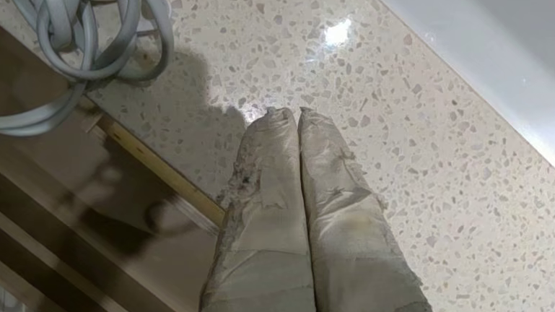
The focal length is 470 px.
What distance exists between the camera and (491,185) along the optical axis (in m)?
0.224

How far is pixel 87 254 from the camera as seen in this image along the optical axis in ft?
2.372

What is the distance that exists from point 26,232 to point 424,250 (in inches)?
23.85

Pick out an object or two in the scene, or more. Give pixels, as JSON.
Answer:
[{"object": "cord", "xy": [44, 14]}]

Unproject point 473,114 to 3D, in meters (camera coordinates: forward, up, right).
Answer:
(0.222, 0.020, 0.092)

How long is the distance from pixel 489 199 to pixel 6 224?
0.628m

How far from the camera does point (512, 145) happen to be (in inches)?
8.88

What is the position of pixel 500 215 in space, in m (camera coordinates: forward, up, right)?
(0.225, -0.028, 0.106)

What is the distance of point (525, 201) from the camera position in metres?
0.226

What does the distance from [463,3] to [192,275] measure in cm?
61.3

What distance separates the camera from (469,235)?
0.732 ft

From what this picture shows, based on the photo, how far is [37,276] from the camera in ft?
1.908

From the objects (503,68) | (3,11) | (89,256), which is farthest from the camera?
(89,256)

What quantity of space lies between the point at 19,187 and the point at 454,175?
720 mm

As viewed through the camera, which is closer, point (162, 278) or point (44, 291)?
point (44, 291)

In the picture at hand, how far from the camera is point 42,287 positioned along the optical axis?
57.2cm

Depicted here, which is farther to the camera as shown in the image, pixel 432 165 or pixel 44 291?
pixel 44 291

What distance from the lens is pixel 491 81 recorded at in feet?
1.320
